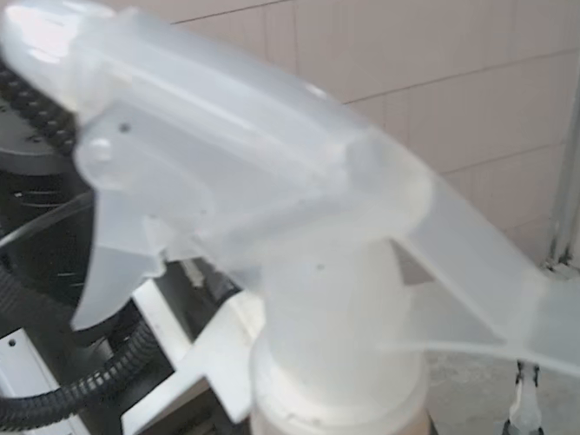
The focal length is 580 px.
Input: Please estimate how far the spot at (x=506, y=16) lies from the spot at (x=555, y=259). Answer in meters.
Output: 0.403 m
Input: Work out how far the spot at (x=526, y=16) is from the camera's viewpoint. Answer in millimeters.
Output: 818 mm
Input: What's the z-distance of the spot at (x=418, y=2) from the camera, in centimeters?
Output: 74.6 cm
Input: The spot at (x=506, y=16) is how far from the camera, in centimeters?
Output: 80.6 cm
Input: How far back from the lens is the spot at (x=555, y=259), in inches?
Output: 40.1 in
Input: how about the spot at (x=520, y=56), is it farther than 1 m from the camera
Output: no
